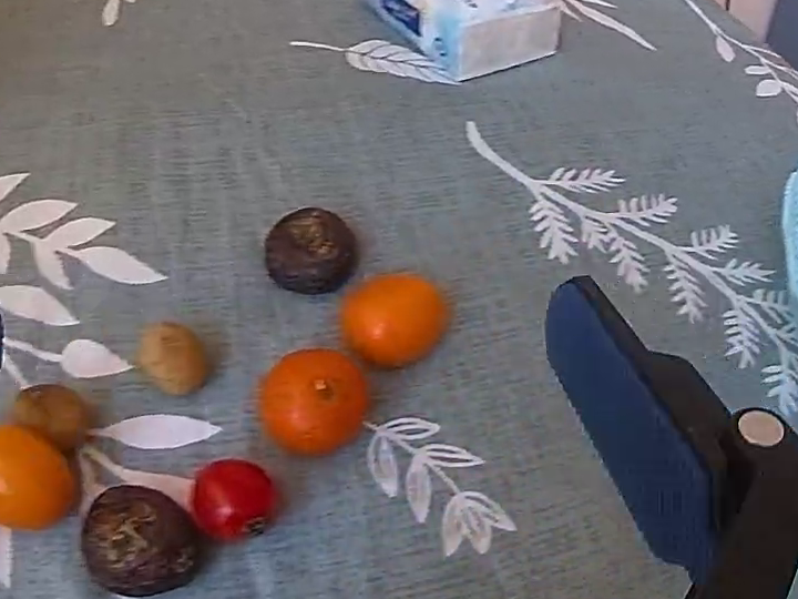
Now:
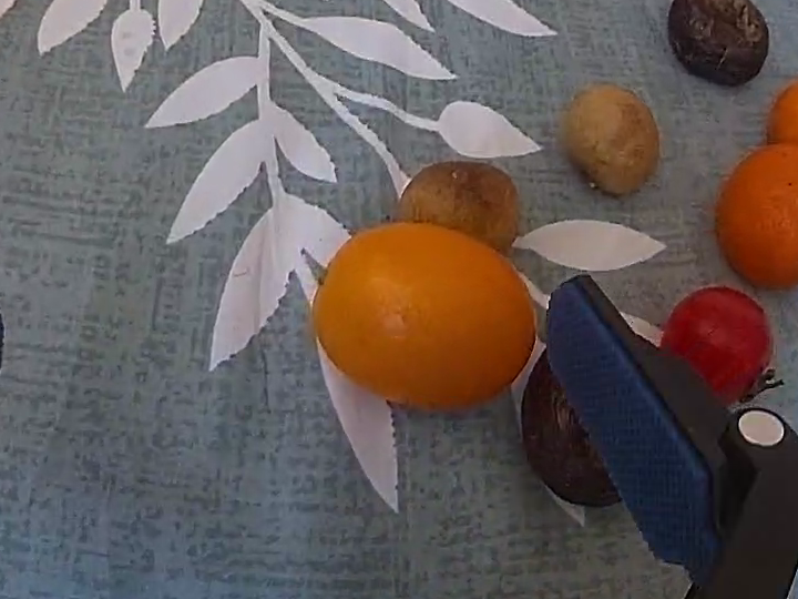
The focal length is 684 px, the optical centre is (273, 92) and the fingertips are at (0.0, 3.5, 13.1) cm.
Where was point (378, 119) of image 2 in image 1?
[20, 357]
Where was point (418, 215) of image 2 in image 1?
[16, 420]
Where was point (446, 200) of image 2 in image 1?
[24, 410]
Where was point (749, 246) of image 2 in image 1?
[271, 428]
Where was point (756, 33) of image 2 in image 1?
[331, 251]
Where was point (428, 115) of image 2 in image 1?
[55, 351]
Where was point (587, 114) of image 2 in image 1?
[143, 345]
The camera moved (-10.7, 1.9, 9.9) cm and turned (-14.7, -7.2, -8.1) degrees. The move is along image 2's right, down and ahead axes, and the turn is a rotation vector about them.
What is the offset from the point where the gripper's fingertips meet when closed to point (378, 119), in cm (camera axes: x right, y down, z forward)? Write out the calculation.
In image 1: (20, 357)
Lens distortion: too large to triangulate
Depth ~ 18.0 cm
Right of the camera = (x - centre x) * depth / focal length = (378 - 273) * 18.0 / 684 = 2.8 cm
Down from the camera = (y - centre y) * depth / focal length = (119 - 92) * 18.0 / 684 = 0.7 cm
Offset = (right, down, depth) - fingertips = (2.8, 0.7, 18.0) - (0.0, 3.5, 13.1) = (2.8, -2.8, 4.9) cm
If I closed now, would that point be between the fingertips? no
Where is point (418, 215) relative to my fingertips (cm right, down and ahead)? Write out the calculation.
In image 1: (16, 420)
Lens distortion: too large to triangulate
Depth ~ 14.4 cm
Right of the camera = (x - centre x) * depth / focal length = (418 - 273) * 14.4 / 684 = 3.1 cm
Down from the camera = (y - centre y) * depth / focal length = (215 - 92) * 14.4 / 684 = 2.6 cm
Offset = (right, down, depth) - fingertips = (3.1, 2.6, 14.4) - (0.0, 3.5, 13.1) = (3.1, -0.9, 1.3) cm
If I closed now, would that point be between the fingertips? maybe
